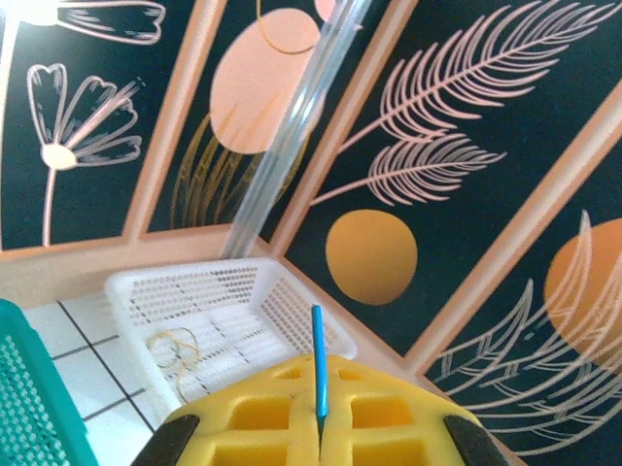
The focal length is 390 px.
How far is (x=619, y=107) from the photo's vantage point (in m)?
0.49

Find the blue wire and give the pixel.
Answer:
(318, 354)

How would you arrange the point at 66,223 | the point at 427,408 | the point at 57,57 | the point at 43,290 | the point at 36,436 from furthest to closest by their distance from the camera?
the point at 43,290, the point at 66,223, the point at 57,57, the point at 36,436, the point at 427,408

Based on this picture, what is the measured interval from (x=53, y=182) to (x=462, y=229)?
1.893ft

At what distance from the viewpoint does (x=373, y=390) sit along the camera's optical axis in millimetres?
73

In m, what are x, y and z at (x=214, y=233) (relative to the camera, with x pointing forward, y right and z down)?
(0.784, -0.193, -0.003)

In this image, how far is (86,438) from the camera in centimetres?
34.6

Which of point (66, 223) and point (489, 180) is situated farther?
point (489, 180)

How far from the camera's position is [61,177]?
47.0 cm

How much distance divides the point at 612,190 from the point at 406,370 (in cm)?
41.9

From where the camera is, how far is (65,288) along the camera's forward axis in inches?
22.67

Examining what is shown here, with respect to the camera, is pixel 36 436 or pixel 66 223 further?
pixel 66 223

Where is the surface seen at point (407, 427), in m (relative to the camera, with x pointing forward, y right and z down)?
(0.063, 0.016, 0.032)

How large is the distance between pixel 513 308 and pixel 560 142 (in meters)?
0.25

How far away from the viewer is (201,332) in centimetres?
66.1

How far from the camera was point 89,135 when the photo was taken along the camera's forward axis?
46.5cm

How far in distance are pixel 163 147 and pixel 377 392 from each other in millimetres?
559

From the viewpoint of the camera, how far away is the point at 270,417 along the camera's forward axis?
0.07 meters
